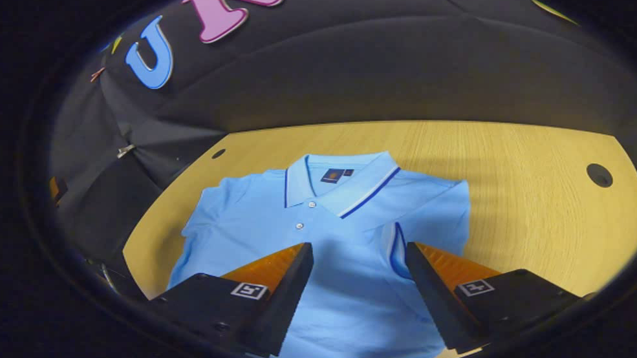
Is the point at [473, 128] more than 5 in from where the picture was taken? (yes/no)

yes

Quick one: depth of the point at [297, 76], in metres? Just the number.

0.309

